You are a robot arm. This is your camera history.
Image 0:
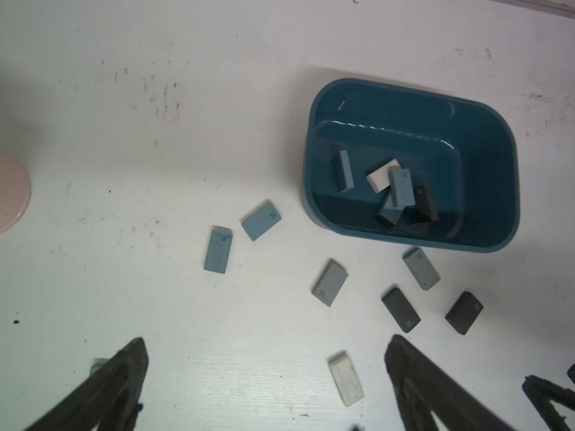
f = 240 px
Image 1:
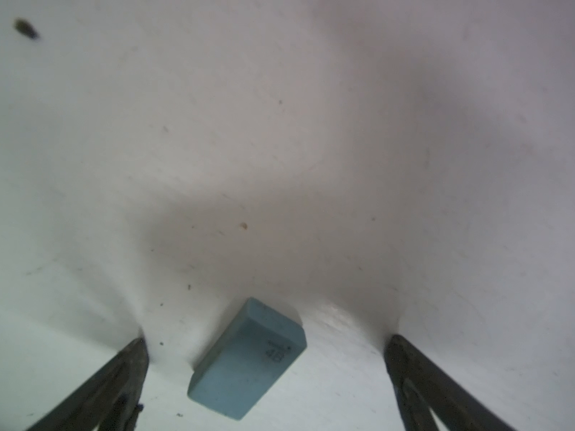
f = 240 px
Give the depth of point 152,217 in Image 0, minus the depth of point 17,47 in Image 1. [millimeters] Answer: 221
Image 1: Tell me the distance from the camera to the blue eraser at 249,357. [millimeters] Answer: 84
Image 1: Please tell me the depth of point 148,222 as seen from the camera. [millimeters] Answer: 73
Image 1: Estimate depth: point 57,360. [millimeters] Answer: 90
